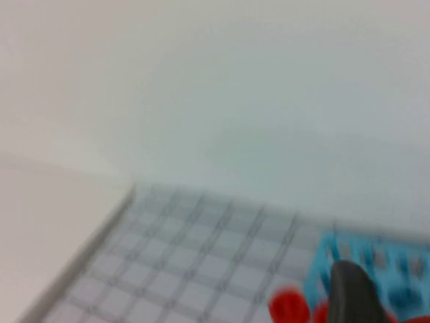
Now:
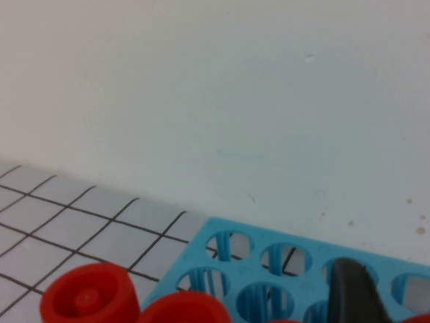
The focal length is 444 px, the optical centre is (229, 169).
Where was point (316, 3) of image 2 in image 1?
[376, 103]
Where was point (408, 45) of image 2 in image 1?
out of view
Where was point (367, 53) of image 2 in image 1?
[412, 127]
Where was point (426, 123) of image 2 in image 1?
out of view
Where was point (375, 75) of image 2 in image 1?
[419, 138]
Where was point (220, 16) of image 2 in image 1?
[316, 108]
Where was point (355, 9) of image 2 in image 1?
[400, 106]
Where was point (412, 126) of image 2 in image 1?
out of view
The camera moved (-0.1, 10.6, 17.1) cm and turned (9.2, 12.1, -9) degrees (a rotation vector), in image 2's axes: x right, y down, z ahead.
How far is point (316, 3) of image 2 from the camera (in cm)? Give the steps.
Same point in image 1: (376, 103)
Lens distortion: small
Without the rotation = (376, 103) rotated by (-9.2, -12.1, 9) degrees = (279, 191)
Parallax in y = 191 - 3 = 188 px
Pixels from centre = 191 - 169 = 22 px
Depth = (focal length * move down - pixels from centre * move ahead) / parallax = (444 * 10.6 - 22 * 17.1) / 188 = (4706.4 - 376.2) / 188 = 4330.2 / 188 = 23.0 cm
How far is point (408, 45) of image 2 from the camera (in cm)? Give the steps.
Same point in image 1: out of view, so can't triangulate
Depth by eye ≈ 22.1 cm
